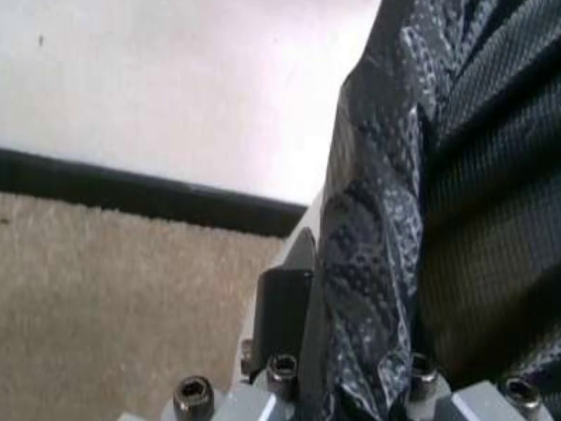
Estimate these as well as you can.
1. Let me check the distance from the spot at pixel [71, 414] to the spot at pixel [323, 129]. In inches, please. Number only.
14.4
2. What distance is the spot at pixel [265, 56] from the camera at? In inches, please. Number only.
19.0
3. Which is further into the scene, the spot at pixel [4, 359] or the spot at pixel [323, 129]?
spot at pixel [323, 129]
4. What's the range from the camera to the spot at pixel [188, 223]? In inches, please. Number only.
24.1
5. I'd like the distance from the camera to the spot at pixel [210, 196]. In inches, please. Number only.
23.5
